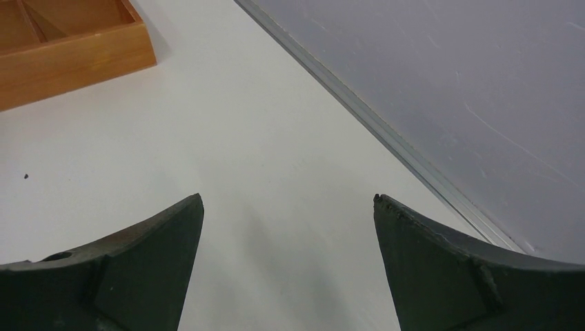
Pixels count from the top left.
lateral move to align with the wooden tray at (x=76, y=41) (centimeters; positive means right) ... -18.8
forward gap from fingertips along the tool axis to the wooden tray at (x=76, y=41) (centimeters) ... 16.9
